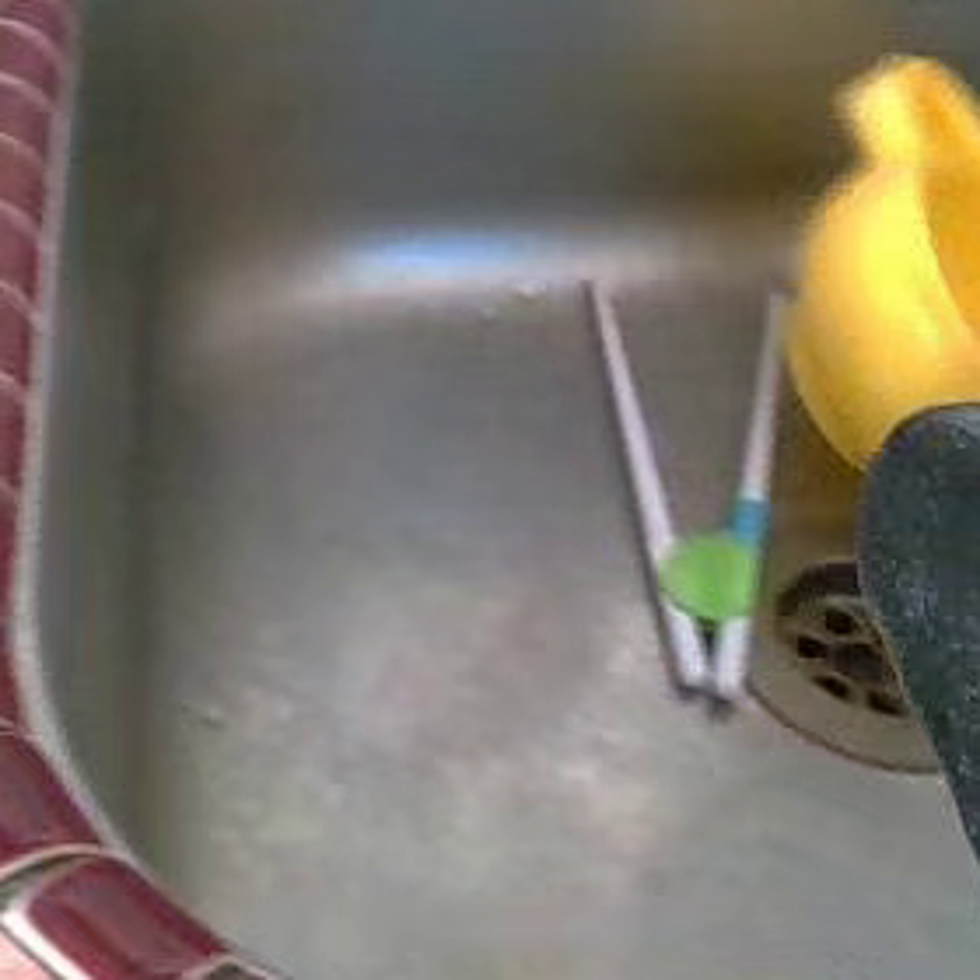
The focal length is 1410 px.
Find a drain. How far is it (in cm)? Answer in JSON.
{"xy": [831, 687], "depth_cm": 35.4}
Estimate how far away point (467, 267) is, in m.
0.435
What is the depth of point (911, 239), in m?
0.370
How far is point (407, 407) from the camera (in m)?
0.412
